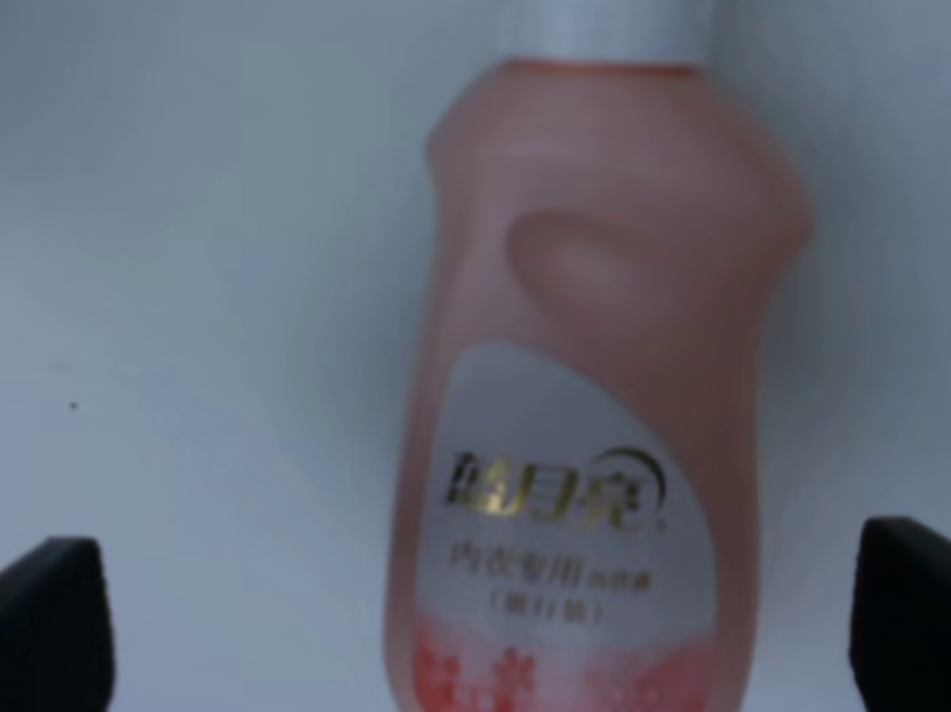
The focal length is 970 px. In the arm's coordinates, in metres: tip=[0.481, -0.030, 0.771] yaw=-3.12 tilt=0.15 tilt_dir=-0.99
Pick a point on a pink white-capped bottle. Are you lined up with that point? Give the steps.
Pink white-capped bottle: at (592, 376)
Spot straight below the gripper: (488, 517)
Gap right in the picture: about 0.013 m
Gap up in the picture: about 0.021 m
Picture right, in the arm's axes = (cos(yaw), sin(yaw)) = (cos(-3.12), sin(-3.12)) = (-1.000, -0.022)
Picture up, in the arm's axes = (-sin(yaw), cos(yaw)) = (0.022, -1.000)
Move = gap right * picture right + gap up * picture up = 0.013 * (-1.000, -0.022) + 0.021 * (0.022, -1.000) = (-0.013, -0.021) m
Goal = tip + move = (0.481, -0.030) + (-0.013, -0.021) = (0.468, -0.051) m
Length of the move = sqrt((-0.013)^2 + (-0.021)^2) = 0.025 m
Lined up (within 0.02 m)? 0.025 >= 0.02, so no
